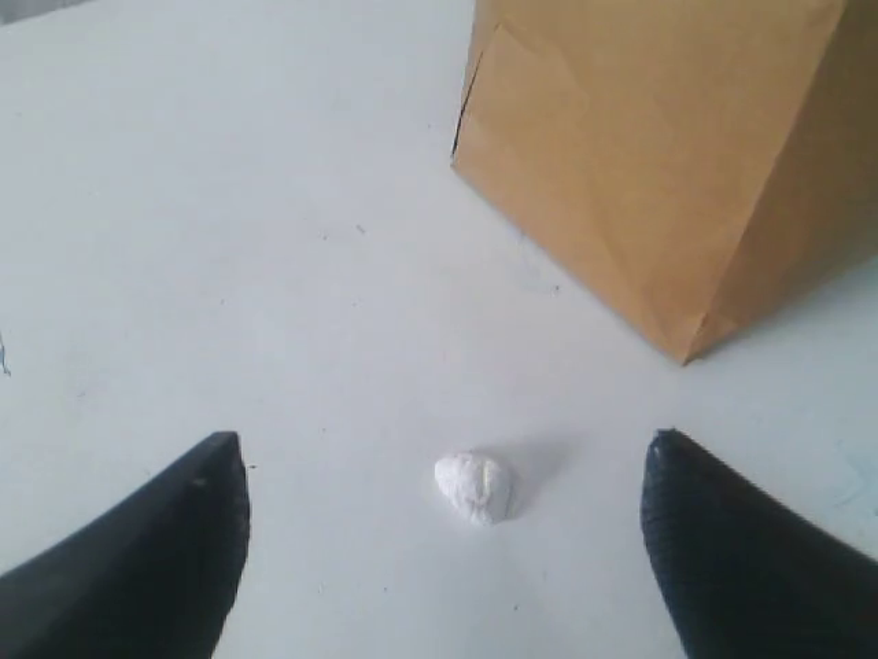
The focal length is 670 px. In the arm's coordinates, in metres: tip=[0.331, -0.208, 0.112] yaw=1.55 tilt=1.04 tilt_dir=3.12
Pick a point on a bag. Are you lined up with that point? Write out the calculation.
Bag: pixel (681, 147)
Going straight down, the gripper lands at: (445, 632)
Error right in the picture ~ 0.072 m
Error up in the picture ~ 0.112 m
Picture right, in the arm's axes = (cos(yaw), sin(yaw)) = (cos(1.55), sin(1.55)) = (0.021, 1.000)
Picture up, in the arm's axes = (-sin(yaw), cos(yaw)) = (-1.000, 0.021)
Move = error right * picture right + error up * picture up = 0.072 * (0.021, 1.000) + 0.112 * (-1.000, 0.021) = (-0.110, 0.074) m
Target = tip + move = (0.331, -0.208) + (-0.110, 0.074) = (0.221, -0.134) m
Distance to move = sqrt((-0.110)**2 + 0.074**2) = 0.133 m
Lined up (within 0.02 m)? 0.133 >= 0.02, so no
